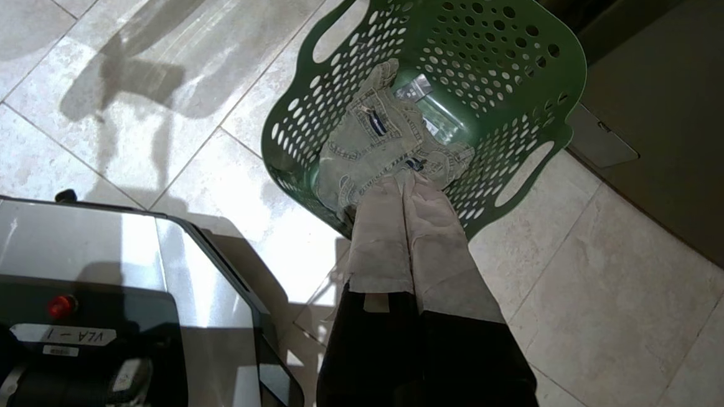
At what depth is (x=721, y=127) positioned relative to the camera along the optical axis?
1.677ft

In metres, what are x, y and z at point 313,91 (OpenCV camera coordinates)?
(-0.062, -0.145, 0.515)

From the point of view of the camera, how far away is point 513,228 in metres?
0.782

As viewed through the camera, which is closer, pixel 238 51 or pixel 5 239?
pixel 5 239

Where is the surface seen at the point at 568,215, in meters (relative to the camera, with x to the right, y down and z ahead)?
(0.411, 0.022, 0.791)

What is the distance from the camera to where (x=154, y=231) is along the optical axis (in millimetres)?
490

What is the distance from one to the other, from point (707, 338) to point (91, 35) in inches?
52.72

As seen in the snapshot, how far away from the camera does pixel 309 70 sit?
1.531ft

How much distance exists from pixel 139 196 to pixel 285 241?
278 millimetres

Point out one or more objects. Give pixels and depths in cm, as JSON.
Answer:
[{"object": "clothes", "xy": [373, 144], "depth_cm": 71.7}, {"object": "basket", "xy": [497, 46], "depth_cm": 58.7}]

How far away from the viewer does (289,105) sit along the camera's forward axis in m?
0.492

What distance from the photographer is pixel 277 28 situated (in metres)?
0.783

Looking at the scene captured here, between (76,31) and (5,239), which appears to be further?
(76,31)

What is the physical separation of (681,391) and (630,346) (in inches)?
5.34

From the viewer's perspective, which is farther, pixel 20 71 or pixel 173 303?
pixel 20 71

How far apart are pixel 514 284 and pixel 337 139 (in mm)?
438

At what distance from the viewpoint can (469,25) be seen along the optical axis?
1.949 ft

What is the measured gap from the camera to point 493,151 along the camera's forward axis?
645mm
